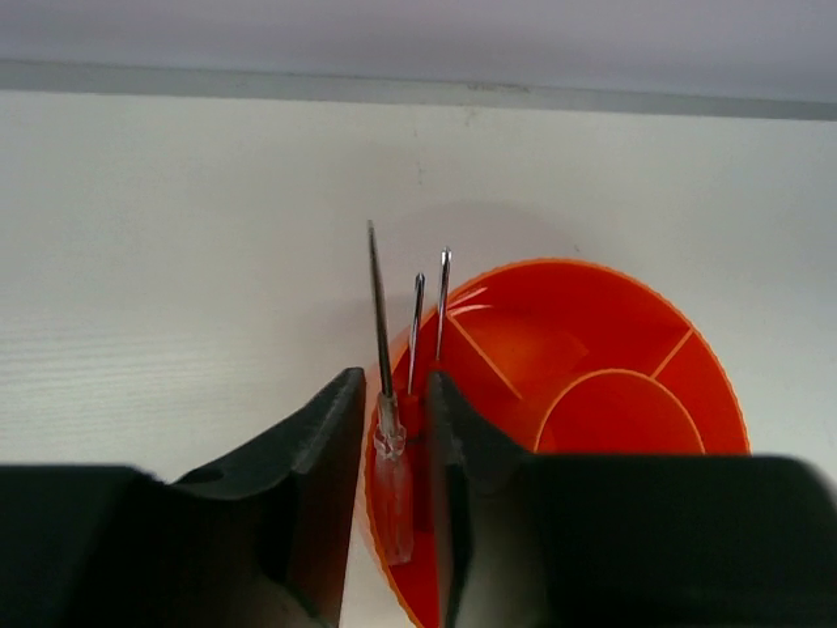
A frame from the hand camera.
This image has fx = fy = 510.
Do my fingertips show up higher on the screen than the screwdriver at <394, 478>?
yes
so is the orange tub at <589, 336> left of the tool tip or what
no
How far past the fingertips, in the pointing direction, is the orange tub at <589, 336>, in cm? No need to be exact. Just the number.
6
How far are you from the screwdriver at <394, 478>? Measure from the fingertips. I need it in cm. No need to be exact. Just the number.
3
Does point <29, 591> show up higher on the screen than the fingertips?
no
